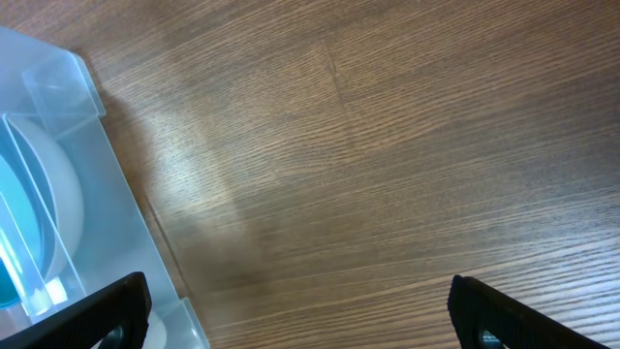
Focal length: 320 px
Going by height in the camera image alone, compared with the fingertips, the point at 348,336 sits lower.
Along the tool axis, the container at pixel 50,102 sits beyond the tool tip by 18.6cm.
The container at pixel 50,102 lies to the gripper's left.
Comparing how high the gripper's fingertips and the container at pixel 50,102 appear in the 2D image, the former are lower.
